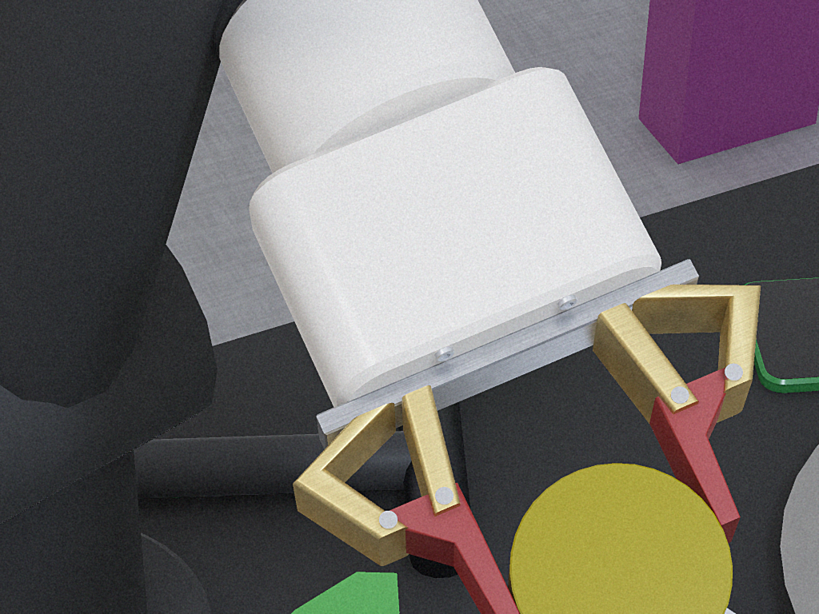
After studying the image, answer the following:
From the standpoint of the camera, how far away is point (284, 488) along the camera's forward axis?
1.048 metres

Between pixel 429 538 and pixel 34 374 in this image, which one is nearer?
pixel 429 538

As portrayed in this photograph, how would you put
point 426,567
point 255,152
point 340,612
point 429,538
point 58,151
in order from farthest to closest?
point 255,152 → point 426,567 → point 58,151 → point 429,538 → point 340,612

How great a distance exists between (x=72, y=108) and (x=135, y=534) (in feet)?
0.891

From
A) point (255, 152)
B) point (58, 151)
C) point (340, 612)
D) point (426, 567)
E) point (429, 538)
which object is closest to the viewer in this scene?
point (340, 612)

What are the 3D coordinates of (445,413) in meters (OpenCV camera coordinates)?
(0.015, 0.045, 1.062)

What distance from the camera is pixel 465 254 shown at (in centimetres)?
63.1

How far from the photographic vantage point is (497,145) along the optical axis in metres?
0.643

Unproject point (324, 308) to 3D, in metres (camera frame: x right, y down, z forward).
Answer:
(-0.021, 0.000, 0.629)

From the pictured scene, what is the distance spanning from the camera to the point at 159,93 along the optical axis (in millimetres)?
683

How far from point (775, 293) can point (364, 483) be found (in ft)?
0.741

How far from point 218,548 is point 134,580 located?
11.3 centimetres

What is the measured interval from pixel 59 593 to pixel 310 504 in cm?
29.4

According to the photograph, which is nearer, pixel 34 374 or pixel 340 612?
pixel 340 612

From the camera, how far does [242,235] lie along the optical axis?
89.65 inches

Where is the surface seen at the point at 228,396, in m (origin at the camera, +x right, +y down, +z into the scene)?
(-0.080, 0.039, 1.104)

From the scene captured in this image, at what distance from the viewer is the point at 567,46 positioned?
249.8cm

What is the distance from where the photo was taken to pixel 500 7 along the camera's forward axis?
2546mm

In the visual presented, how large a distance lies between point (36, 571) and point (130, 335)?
11.7 centimetres

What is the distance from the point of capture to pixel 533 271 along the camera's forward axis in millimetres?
629

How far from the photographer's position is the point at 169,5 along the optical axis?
648 mm

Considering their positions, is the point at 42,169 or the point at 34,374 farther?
the point at 34,374

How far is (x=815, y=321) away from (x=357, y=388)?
54.6 centimetres
